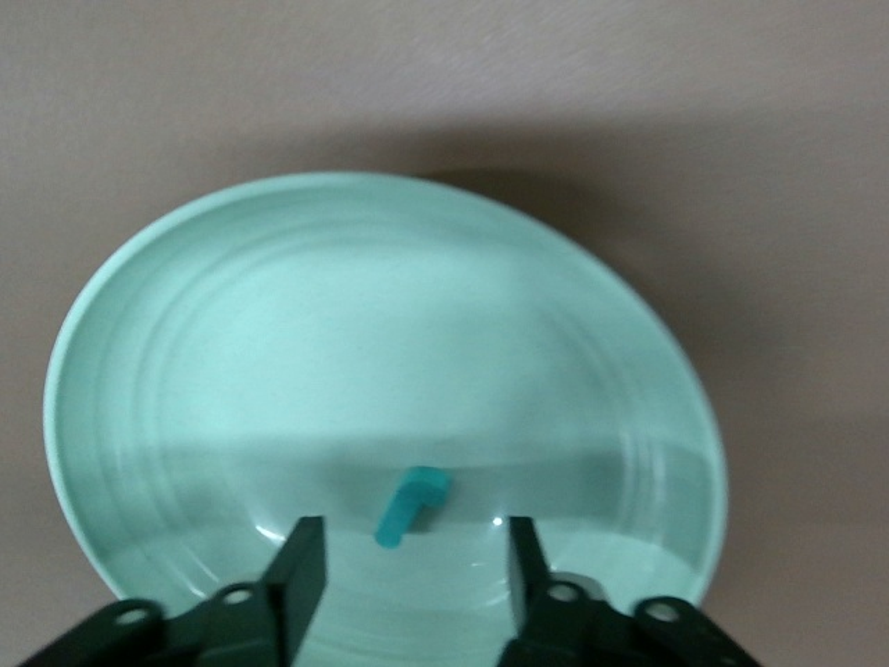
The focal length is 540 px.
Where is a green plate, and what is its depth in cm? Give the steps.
Position in the image: (209, 334)
Endpoints: (43, 420), (714, 420)
Span in the image = 714 − 43 = 671 px
Actual span ≈ 18.3 cm
Distance from the camera = focal length × actual span / span in the image = 540 × 18.3 / 671 = 14.7 cm
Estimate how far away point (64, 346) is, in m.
0.143
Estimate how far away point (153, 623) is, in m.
0.105
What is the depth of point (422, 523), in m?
0.178
